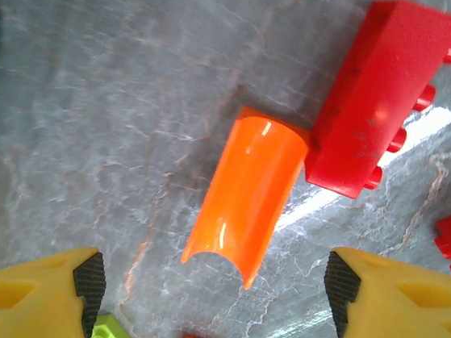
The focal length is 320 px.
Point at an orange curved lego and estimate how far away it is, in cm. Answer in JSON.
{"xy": [266, 149], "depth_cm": 13.2}
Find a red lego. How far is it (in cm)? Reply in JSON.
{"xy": [406, 38], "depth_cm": 8.9}
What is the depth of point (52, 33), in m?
0.148
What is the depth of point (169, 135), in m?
0.156
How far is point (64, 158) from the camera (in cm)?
17.8
